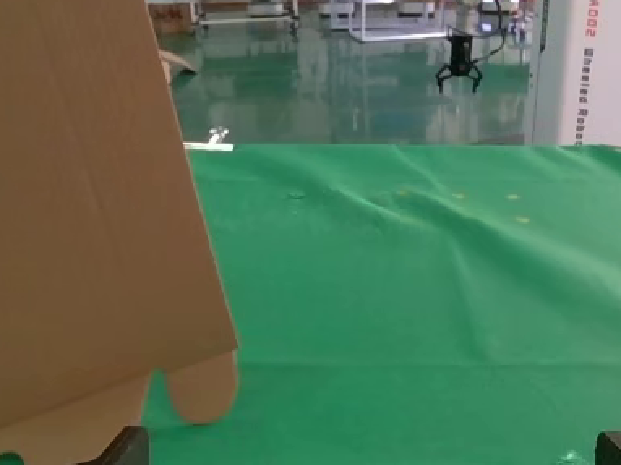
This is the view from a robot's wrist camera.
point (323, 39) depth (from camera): 410.4cm.
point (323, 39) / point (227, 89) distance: 123.7cm.
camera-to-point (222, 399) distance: 38.1cm.
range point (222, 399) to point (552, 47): 147.9cm.
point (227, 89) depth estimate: 312.0cm.
